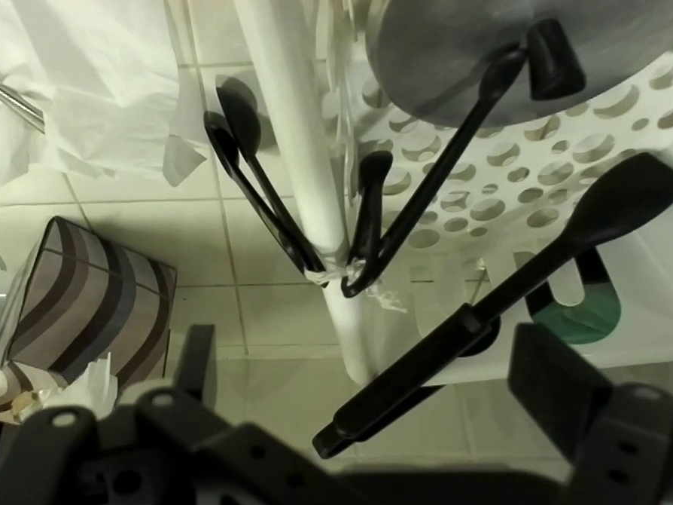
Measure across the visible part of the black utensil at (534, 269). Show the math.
Physical span ≈ 30.0 cm
Endpoints: (314, 444), (667, 165)
Span in the image = √((667 − 314)² + (444 − 165)²) = 450 px
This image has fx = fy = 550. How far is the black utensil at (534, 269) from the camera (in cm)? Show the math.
Depth = focal length × physical span ÷ span in the image = 550 × 30.0 ÷ 450 = 36.7 cm
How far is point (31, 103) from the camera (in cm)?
34.7
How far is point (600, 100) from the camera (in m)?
0.334
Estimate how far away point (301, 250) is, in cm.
28.8
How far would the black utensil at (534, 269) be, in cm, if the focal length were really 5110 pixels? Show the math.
Depth = focal length × physical span ÷ span in the image = 5110 × 30.0 ÷ 450 = 340.7 cm
